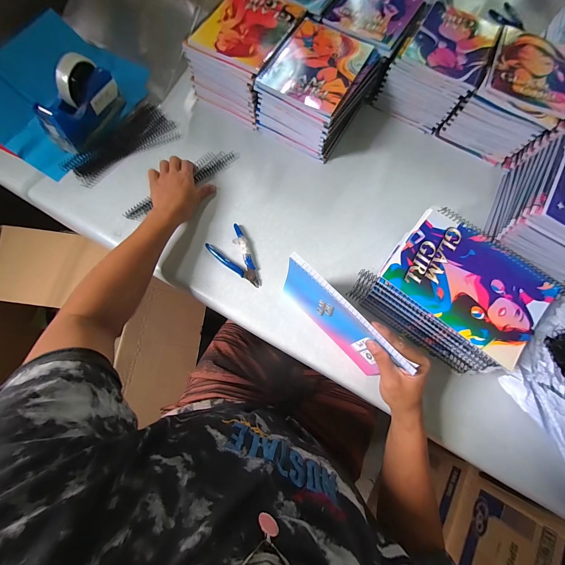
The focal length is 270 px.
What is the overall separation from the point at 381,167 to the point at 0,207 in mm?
940

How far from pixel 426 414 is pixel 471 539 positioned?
47.2 cm

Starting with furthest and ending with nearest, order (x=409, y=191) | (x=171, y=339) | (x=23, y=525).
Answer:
(x=171, y=339), (x=409, y=191), (x=23, y=525)

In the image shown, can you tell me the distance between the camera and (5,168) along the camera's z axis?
0.582 meters

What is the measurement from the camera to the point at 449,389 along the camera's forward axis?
42.6 centimetres

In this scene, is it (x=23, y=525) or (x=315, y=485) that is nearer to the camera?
(x=23, y=525)

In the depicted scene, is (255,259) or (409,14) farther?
(409,14)

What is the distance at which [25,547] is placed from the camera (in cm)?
13.2

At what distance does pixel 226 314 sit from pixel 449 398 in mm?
386

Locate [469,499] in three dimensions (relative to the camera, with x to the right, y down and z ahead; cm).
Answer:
(46.4, 53.7, 65.7)

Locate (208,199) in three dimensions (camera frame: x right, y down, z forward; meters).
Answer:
(-0.143, -0.159, 0.510)

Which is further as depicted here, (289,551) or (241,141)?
(241,141)

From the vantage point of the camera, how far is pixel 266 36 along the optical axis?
19.53 inches

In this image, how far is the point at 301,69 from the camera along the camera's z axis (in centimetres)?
47.0

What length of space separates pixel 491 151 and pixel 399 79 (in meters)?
0.252

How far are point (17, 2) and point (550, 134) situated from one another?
1.209 m

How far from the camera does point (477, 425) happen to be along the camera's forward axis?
41.3 centimetres

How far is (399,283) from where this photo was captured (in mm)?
363

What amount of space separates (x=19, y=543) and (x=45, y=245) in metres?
0.640

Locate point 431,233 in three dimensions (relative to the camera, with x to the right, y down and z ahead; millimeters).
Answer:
(218, -71, 387)

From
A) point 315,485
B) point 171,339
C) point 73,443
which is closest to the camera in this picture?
point 73,443

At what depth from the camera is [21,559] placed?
12.9cm

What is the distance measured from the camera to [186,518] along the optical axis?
0.587ft
